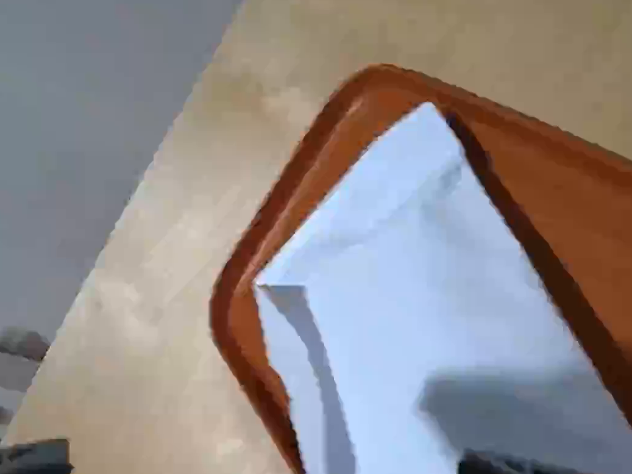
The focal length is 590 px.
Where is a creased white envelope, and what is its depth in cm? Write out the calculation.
Location: (419, 344)
Edges: (299, 452), (550, 300)
Size in the image = √((550 − 299)² + (452 − 300)²) = 293 px
True size ≈ 10.6 cm
Depth = focal length × true size / size in the image = 590 × 10.6 / 293 = 21.3 cm
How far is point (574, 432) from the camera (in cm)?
16.5
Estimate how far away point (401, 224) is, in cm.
23.5
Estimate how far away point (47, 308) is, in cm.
173.1
